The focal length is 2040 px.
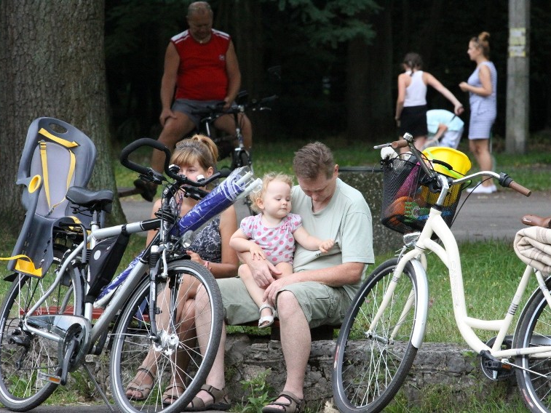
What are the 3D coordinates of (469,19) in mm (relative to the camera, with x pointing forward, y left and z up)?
(58716, -5606, 5407)

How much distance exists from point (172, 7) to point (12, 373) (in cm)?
2511

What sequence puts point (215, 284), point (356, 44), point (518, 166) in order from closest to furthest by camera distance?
point (215, 284), point (518, 166), point (356, 44)

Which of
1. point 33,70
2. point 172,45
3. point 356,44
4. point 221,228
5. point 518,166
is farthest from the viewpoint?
point 356,44

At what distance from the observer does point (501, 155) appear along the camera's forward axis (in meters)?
36.2

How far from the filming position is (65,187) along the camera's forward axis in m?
10.6

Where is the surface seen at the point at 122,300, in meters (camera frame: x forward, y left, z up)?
(9.43, 0.71, -0.44)

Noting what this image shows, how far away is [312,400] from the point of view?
10007 millimetres

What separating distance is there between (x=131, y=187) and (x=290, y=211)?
9.18 m

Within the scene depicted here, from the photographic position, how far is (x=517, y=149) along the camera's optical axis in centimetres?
3638

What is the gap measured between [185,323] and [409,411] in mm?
1116

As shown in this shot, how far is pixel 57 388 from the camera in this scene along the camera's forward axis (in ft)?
35.4

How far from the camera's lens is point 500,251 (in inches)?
622

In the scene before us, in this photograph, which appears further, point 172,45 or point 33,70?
point 172,45

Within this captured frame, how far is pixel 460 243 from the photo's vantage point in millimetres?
17053

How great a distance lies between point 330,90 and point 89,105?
4636 cm

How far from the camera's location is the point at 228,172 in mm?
9001

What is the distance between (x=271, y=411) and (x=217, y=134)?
13675mm

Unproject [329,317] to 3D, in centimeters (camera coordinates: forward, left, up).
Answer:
(992, -26, -54)

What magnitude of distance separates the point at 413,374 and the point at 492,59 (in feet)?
157

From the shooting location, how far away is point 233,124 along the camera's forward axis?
764 inches

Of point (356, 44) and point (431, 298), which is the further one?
point (356, 44)

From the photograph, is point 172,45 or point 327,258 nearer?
point 327,258
